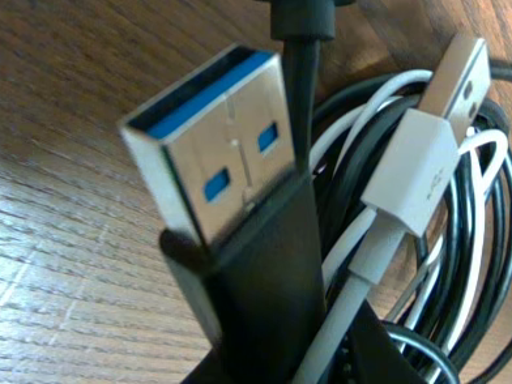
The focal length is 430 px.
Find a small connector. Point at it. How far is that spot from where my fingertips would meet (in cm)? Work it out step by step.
Where the fingertips would meet: pixel (303, 299), depth ≈ 9.5 cm
Small connector: pixel (207, 135), depth ≈ 4.6 cm
Ahead = object depth − fingertip depth = 4.6 − 9.5 = -4.9 cm
Right of the fingertips ≈ -1.0 cm
Down from the fingertips ≈ -3.5 cm
Straight-line distance = √(ahead² + right² + down²) = √((-4.9)² + (-1.0)² + (-3.5)²) = 6.1 cm
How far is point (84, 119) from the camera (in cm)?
8.3
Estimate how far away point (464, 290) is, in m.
0.151
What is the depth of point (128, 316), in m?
0.112
